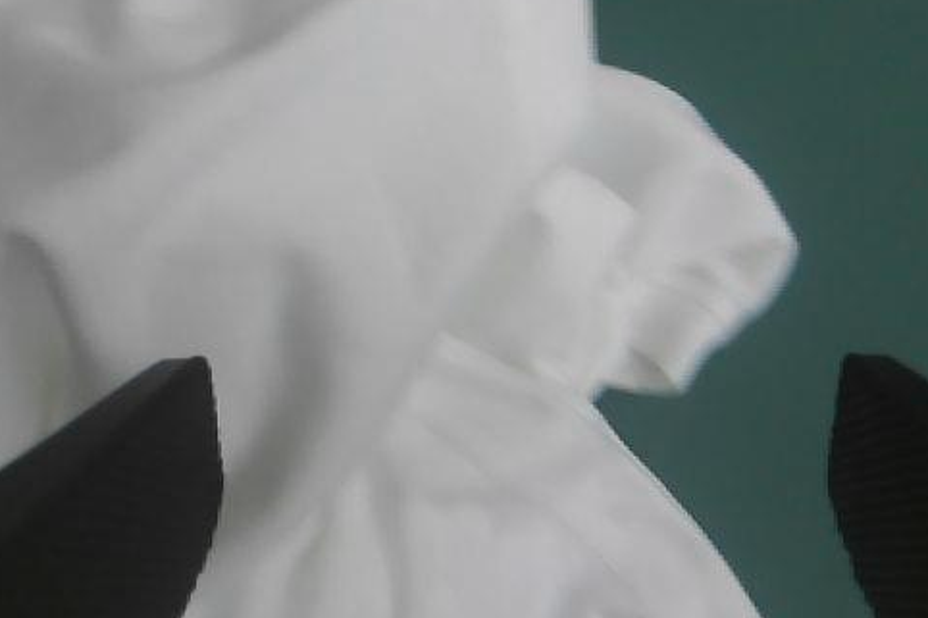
(1) Do you need to move left to be aligned with the sleeve located at (705, 276)?
Solution: nope
(2) Project the fingertip-to-sleeve located at (705, 276) vector onto the approach axis: how long is it?
Solution: Roughly 11.3 cm.
